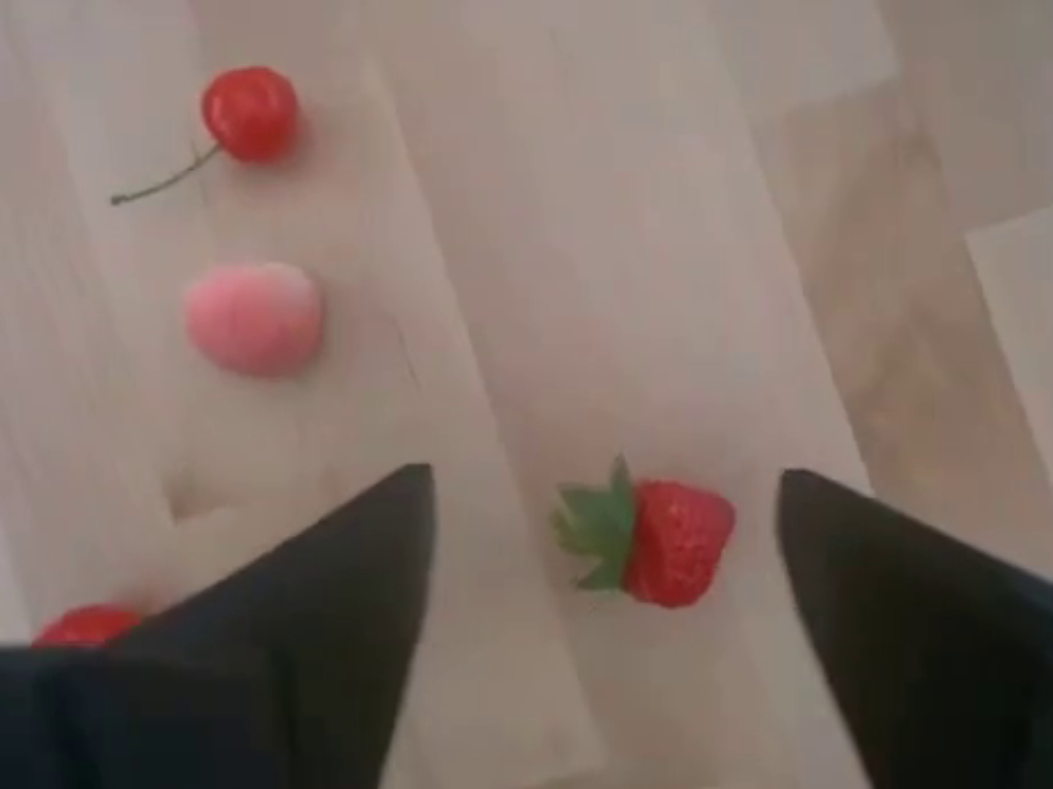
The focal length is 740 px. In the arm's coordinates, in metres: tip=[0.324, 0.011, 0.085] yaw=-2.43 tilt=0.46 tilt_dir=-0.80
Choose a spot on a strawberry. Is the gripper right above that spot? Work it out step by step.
Strawberry: pixel (653, 537)
Spot straight below the gripper: (595, 502)
Offset right in the picture ≈ 0.015 m
Offset up in the picture ≈ -0.009 m
Picture right, in the arm's axes = (cos(yaw), sin(yaw)) = (cos(-2.43), sin(-2.43)) = (-0.757, -0.653)
Picture up, in the arm's axes = (-sin(yaw), cos(yaw)) = (0.653, -0.757)
Move = offset right × picture right + offset up × picture up = 0.015 × (-0.757, -0.653) + (-0.009) × (0.653, -0.757) = (-0.017, -0.003) m
Goal = tip + move = (0.324, 0.011) + (-0.017, -0.003) = (0.307, 0.008) m
Length of the move = √((-0.017)² + (-0.003)²) = 0.017 m
Lined up (within 0.02 m)? 0.017 < 0.02, so yes
